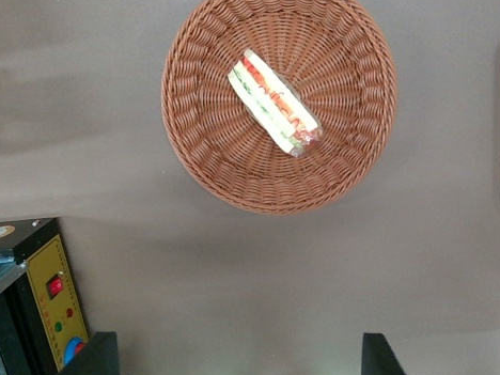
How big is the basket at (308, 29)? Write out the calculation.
Actual span ≈ 29.2 cm
Edges: (194, 177), (364, 8)
Span in the image = √((364 - 194)² + (177 - 8)²) = 240 px
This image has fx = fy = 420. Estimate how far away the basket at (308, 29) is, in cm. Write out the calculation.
Distance from the camera = focal length × actual span / span in the image = 420 × 29.2 / 240 = 51.1 cm
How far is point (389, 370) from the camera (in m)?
0.12
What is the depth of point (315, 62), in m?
0.54
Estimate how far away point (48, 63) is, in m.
0.55
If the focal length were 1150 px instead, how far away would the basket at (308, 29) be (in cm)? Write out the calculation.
Distance from the camera = focal length × actual span / span in the image = 1150 × 29.2 / 240 = 139.9 cm
